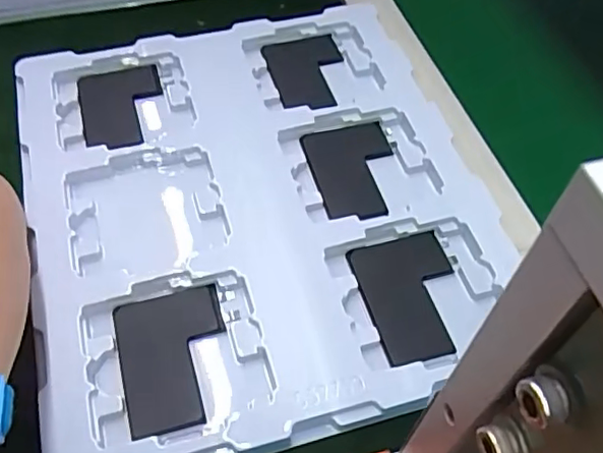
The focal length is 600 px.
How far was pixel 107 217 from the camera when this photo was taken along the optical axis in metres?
0.377

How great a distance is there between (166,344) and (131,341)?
1.9cm

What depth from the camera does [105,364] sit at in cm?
31.8

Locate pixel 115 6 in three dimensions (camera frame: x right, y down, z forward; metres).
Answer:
(-0.157, -0.184, 0.514)

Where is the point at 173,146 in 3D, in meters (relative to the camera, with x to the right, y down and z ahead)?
(-0.086, -0.053, 0.403)

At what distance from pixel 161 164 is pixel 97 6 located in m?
0.200

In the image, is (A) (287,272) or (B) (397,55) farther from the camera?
(B) (397,55)

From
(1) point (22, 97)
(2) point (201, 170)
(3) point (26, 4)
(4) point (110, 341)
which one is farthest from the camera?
(3) point (26, 4)

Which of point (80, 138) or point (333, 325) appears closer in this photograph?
point (333, 325)

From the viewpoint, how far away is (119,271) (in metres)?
0.343

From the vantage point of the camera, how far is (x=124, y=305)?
1.096 feet

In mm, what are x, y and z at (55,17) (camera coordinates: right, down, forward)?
(-208, -175, 513)

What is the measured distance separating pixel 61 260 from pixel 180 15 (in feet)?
0.944

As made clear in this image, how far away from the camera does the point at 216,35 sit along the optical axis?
1.514ft

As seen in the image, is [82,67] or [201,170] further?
[82,67]

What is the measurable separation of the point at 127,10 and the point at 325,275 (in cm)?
31.7

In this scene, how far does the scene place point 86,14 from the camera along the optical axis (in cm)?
51.8

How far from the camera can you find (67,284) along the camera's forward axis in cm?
33.4

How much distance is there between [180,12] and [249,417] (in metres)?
0.384

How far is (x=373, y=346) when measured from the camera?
327 millimetres

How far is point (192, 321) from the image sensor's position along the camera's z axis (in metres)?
0.339

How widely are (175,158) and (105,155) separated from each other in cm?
4.5

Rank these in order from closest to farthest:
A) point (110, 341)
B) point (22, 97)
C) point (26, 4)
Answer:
point (110, 341), point (22, 97), point (26, 4)
